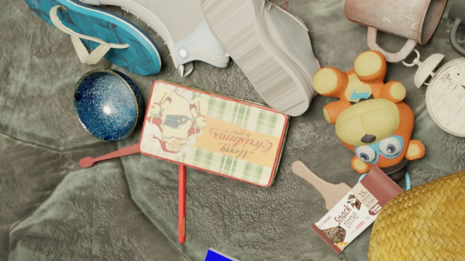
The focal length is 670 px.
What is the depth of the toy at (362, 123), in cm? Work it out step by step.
Opposite edges: (355, 58), (401, 175)
Physical size across the view ≈ 16.5 cm
Apparent size = √((401 − 355)² + (175 − 58)²) = 126 px
Distance from the camera = focal length × physical size ÷ apparent size = 670 × 16.5 ÷ 126 = 87.7 cm
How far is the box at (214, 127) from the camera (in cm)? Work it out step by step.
Opposite edges: (145, 114), (281, 151)
Physical size across the view ≈ 20.3 cm
Apparent size = √((281 − 145)² + (151 − 114)²) = 141 px
Distance from the camera = focal length × physical size ÷ apparent size = 670 × 20.3 ÷ 141 = 96.5 cm
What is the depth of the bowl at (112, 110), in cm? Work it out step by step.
Opposite edges: (109, 69), (109, 142)
Physical size across the view ≈ 11.3 cm
Apparent size = 142 − 69 = 73 px
Distance from the camera = focal length × physical size ÷ apparent size = 670 × 11.3 ÷ 73 = 103.7 cm
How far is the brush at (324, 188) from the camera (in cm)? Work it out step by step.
Opposite edges: (294, 161), (336, 204)
Physical size across the view ≈ 8.4 cm
Apparent size = √((336 − 294)² + (204 − 161)²) = 60 px
Distance from the camera = focal length × physical size ÷ apparent size = 670 × 8.4 ÷ 60 = 93.8 cm
